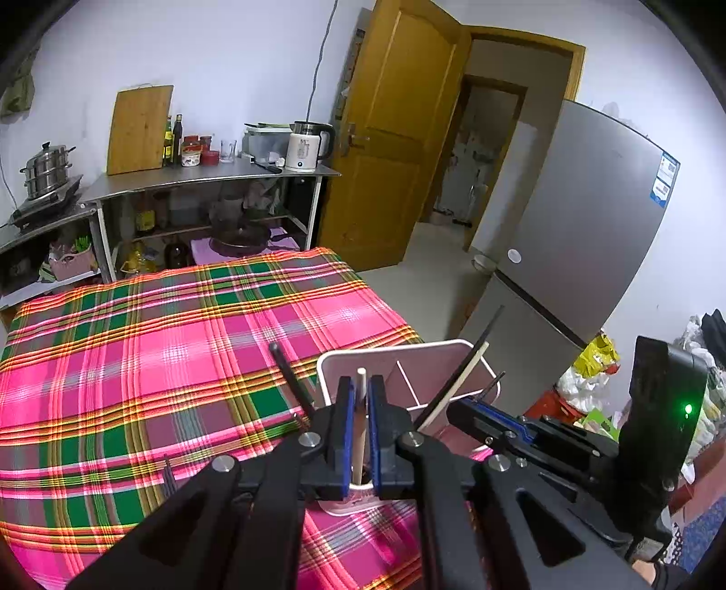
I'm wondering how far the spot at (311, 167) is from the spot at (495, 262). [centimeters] 222.9 centimetres
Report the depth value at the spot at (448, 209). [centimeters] 346.3 centimetres
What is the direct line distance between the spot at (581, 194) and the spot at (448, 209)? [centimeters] 302.1 centimetres
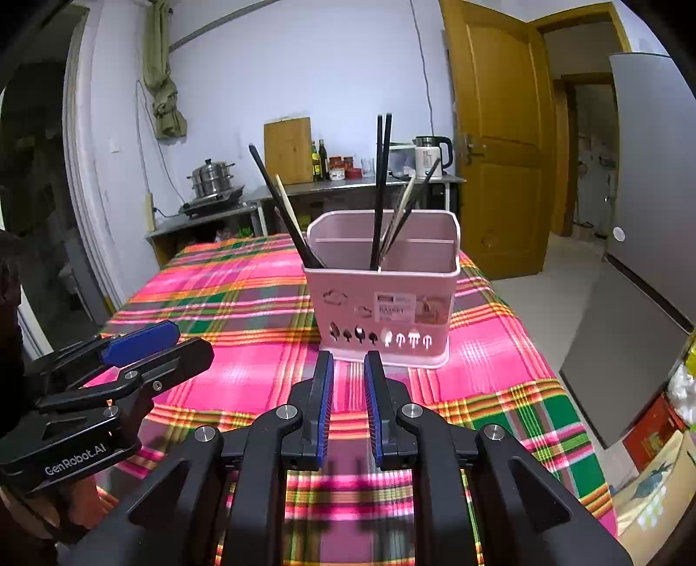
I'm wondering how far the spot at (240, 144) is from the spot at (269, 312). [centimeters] 159.2 centimetres
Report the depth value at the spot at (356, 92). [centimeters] 135.5 centimetres
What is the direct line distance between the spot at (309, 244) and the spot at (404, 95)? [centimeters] 170.5 centimetres
